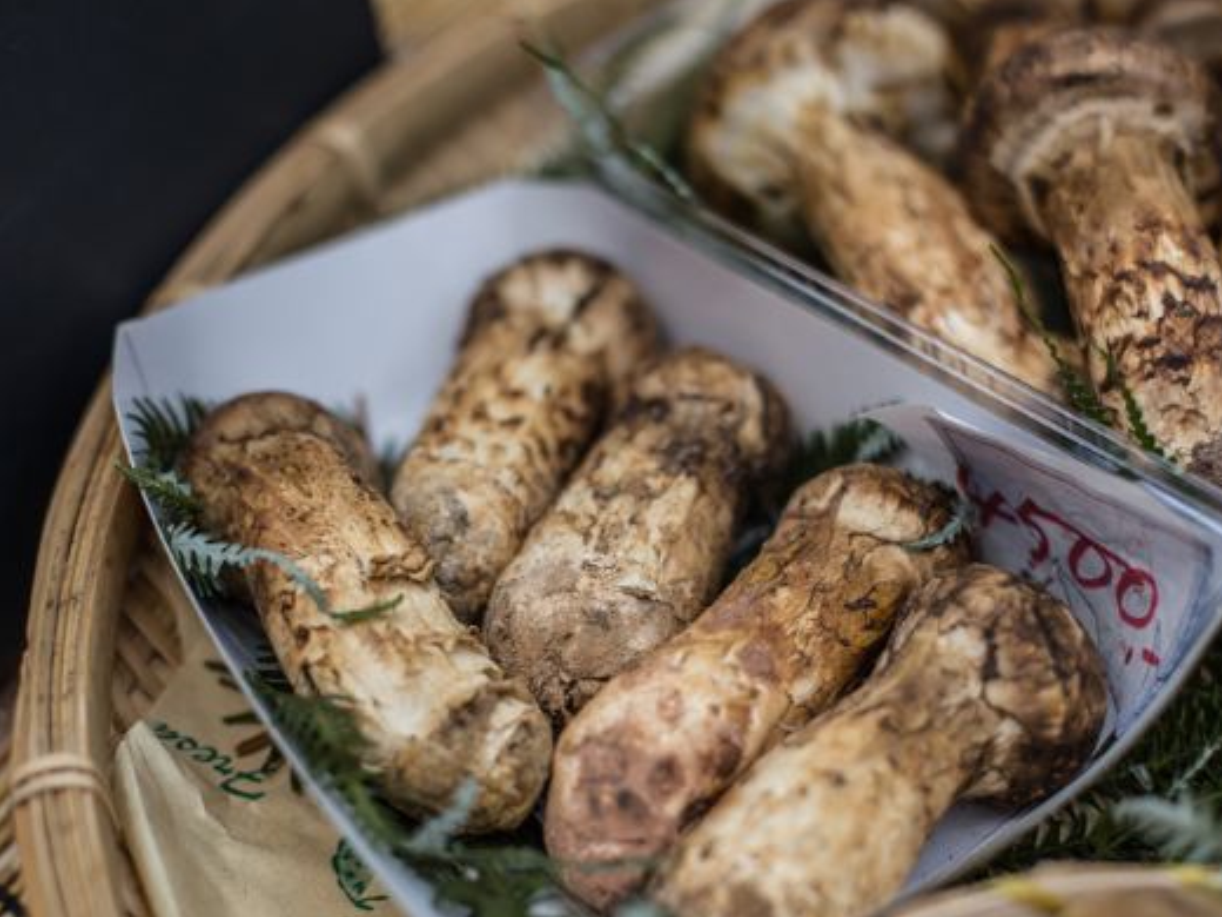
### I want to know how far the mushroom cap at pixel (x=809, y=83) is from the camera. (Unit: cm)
approximately 49.0 centimeters

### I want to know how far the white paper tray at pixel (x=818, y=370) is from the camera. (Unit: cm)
approximately 47.0 centimeters

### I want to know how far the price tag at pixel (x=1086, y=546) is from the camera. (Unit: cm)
approximately 41.7 centimeters

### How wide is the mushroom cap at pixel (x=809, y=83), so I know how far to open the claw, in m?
approximately 0.064 meters

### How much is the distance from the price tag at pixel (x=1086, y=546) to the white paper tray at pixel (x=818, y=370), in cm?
approximately 8.1 centimeters

